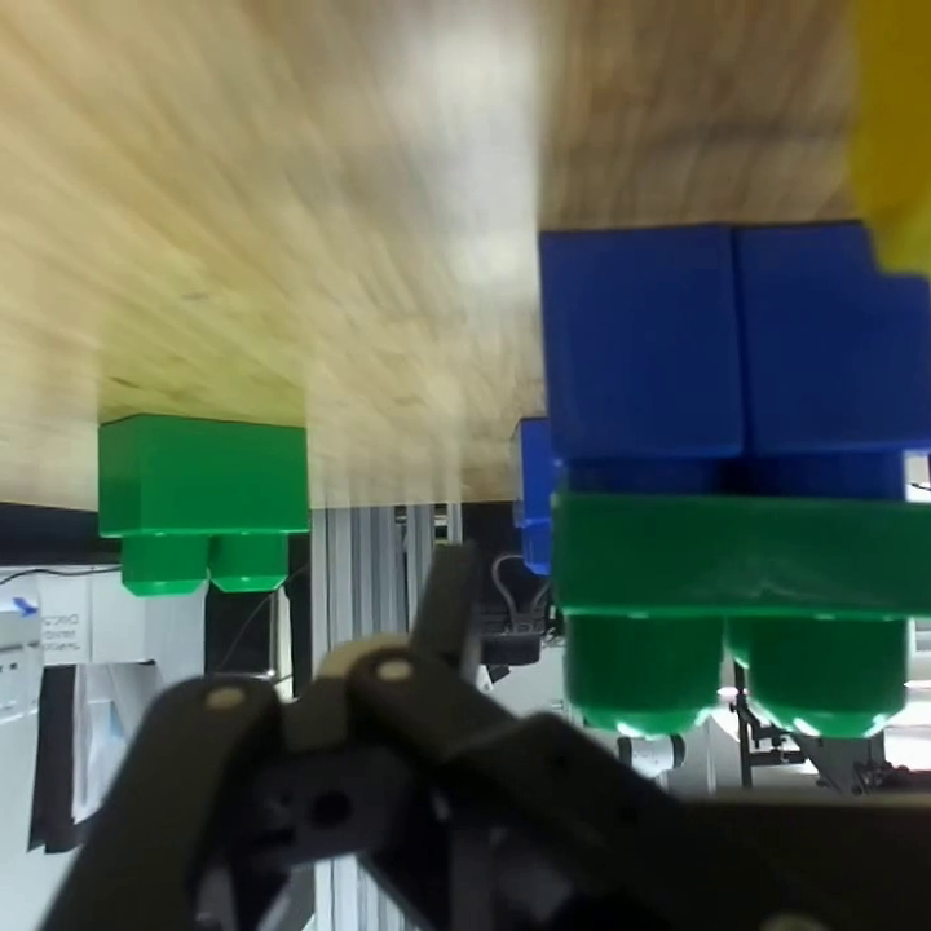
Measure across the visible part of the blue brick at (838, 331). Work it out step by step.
Actual size ≈ 4.2 cm
Endpoints: (832, 225), (848, 497)
Size in pixels = √((848 - 832)² + (497 - 225)²) = 272 px
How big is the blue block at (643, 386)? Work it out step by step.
Actual size ≈ 4.0 cm
Endpoints: (635, 231), (649, 490)
Size in pixels = √((649 - 635)² + (490 - 231)²) = 259 px
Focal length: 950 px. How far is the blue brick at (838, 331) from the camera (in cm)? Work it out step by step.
Distance from the camera = focal length · actual size / size in pixels = 950 · 4.2 / 272 = 14.7 cm
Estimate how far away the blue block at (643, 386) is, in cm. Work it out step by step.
Distance from the camera = focal length · actual size / size in pixels = 950 · 4.0 / 259 = 14.7 cm
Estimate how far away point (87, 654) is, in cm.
111.3
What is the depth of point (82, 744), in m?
1.105
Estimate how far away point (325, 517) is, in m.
0.992
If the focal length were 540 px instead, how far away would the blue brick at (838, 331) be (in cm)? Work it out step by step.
Distance from the camera = focal length · actual size / size in pixels = 540 · 4.2 / 272 = 8.3 cm
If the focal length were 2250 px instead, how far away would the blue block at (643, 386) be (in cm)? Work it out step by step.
Distance from the camera = focal length · actual size / size in pixels = 2250 · 4.0 / 259 = 34.7 cm
